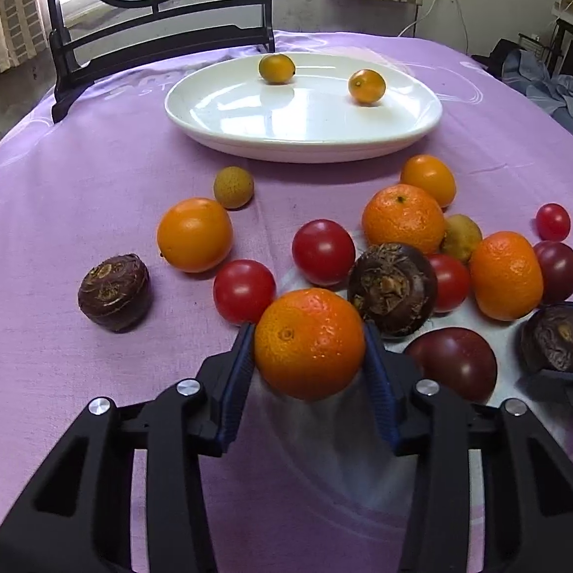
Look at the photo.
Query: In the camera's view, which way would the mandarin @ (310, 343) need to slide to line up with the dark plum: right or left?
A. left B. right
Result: B
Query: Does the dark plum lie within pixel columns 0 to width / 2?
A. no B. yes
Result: A
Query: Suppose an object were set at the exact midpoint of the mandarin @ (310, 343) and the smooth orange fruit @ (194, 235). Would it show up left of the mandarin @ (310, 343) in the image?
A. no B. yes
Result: B
